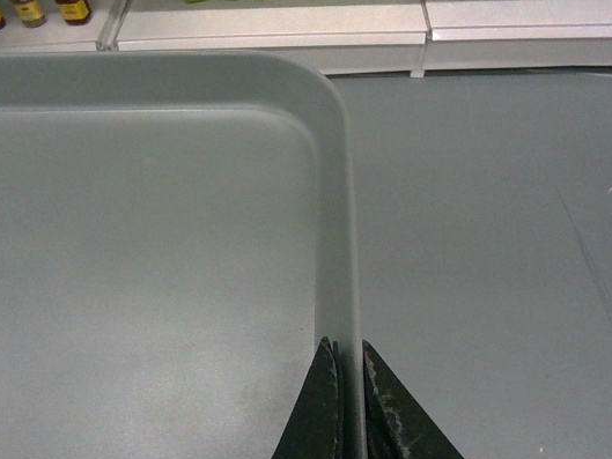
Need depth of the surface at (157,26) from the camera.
134.4 cm.

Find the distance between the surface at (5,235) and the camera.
12.7 cm.

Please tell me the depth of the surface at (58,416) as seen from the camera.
9.8 cm.

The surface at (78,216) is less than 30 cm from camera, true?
Yes.

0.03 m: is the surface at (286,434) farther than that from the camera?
Yes.

